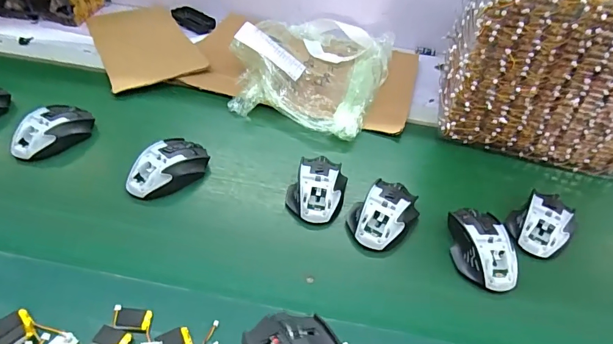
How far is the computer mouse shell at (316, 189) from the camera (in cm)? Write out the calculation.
Edges: (319, 155), (319, 224)
Physical size ≈ 9.3 cm
Size in pixels = 224 − 155 = 69 px
Focal length ≈ 410 px
Depth = focal length × physical size / size in pixels = 410 × 9.3 / 69 = 55.3 cm
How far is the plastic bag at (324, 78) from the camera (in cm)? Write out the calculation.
Edges: (230, 45), (385, 81)
Physical size ≈ 30.2 cm
Size in pixels = √((385 − 230)² + (81 − 45)²) = 159 px
Depth = focal length × physical size / size in pixels = 410 × 30.2 / 159 = 77.9 cm
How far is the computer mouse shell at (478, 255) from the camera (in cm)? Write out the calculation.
Edges: (487, 212), (487, 290)
Physical size ≈ 9.6 cm
Size in pixels = 290 − 212 = 78 px
Depth = focal length × physical size / size in pixels = 410 × 9.6 / 78 = 50.5 cm
